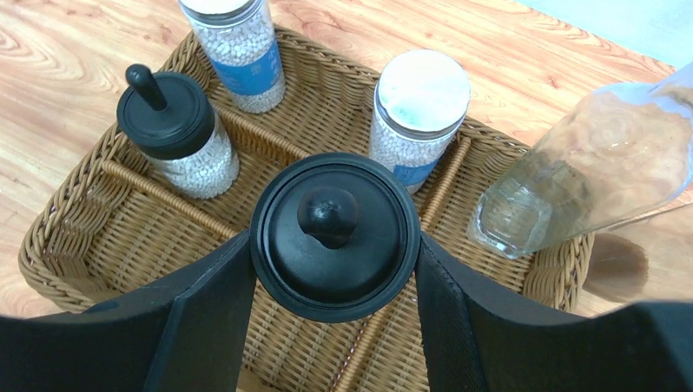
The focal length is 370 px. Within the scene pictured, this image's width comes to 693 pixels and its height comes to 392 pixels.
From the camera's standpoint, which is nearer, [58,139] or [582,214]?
[582,214]

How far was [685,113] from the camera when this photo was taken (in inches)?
5.66

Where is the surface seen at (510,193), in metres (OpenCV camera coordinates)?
(0.123, -0.002, 0.279)

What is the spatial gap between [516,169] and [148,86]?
0.843 feet

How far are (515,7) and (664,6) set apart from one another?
144mm

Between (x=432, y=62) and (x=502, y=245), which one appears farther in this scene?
(x=502, y=245)

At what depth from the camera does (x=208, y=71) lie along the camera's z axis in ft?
1.248

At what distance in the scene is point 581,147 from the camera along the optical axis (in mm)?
184

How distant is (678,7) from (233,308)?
1.658 ft

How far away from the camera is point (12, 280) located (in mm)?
339

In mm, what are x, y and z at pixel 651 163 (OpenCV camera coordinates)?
(135, -14, 162)

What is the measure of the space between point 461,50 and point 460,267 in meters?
0.383

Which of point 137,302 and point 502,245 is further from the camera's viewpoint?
point 502,245

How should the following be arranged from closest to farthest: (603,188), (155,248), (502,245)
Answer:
1. (603,188)
2. (502,245)
3. (155,248)

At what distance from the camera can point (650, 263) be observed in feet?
0.880

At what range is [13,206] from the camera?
0.359 m

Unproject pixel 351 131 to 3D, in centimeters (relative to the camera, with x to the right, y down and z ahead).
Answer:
(0.5, -6.7, 38.4)

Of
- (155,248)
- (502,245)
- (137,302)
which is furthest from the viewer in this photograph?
(155,248)

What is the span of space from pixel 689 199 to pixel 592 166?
0.299 metres

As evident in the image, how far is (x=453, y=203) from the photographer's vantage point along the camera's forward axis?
0.364 m

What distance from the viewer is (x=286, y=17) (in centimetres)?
43.0

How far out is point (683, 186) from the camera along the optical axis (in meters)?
0.165

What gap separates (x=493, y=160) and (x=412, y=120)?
6.19 inches
